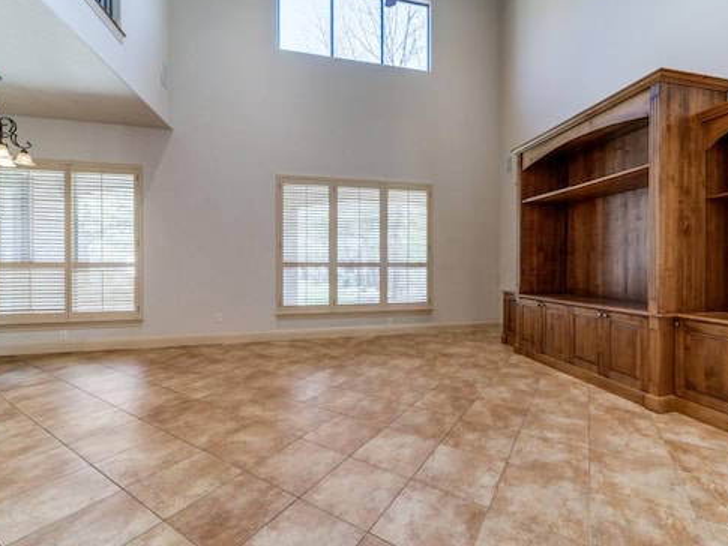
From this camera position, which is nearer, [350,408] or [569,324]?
[350,408]

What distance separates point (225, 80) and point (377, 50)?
7.82 ft

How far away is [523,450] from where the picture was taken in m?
2.38

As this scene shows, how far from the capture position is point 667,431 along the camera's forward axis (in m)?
2.59

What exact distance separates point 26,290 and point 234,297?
250 cm

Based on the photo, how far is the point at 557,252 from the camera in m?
4.97

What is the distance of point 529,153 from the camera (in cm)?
479

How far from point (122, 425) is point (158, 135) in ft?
13.3

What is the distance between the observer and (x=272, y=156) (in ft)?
19.2

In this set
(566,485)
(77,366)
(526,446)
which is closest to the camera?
(566,485)

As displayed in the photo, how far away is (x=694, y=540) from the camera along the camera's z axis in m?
1.55

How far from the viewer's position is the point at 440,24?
6297mm

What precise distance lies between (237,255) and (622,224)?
492cm

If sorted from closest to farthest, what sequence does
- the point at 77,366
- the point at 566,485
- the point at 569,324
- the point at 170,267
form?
the point at 566,485 → the point at 569,324 → the point at 77,366 → the point at 170,267

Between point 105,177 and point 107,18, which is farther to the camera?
point 105,177

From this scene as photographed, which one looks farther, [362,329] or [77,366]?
[362,329]

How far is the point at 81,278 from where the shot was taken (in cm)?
540

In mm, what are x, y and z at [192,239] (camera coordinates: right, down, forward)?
(-2375, -481, 5669)

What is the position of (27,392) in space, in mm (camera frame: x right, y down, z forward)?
(-3047, 1083, 3805)

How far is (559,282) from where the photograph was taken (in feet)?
16.4

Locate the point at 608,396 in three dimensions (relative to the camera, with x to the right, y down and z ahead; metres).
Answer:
(2.13, 1.07, 3.26)

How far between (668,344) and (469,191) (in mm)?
4094

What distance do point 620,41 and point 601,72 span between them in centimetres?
36
